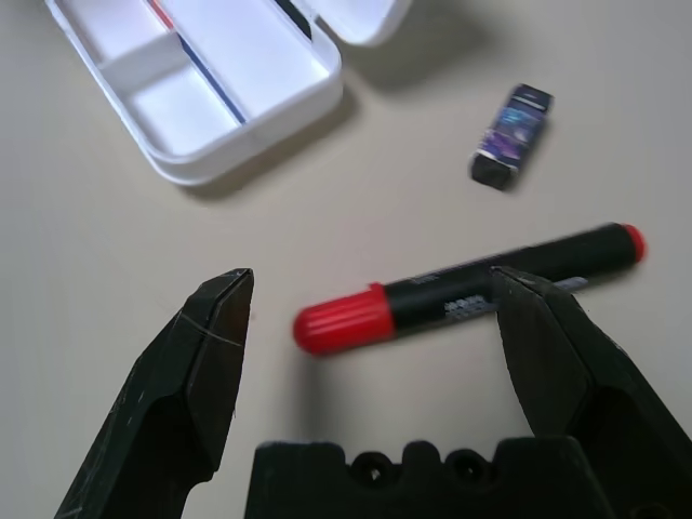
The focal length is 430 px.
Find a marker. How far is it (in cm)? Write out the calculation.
Location: (448, 296)
Edges: (294, 333), (645, 244)
Span in pixels = √((645 − 294)² + (333 − 244)²) = 362 px
Real span ≈ 12.5 cm
Distance from the camera = focal length × real span / span in pixels = 430 × 12.5 / 362 = 14.8 cm
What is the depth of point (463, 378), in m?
0.14
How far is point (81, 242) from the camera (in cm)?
17.2
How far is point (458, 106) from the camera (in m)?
0.18
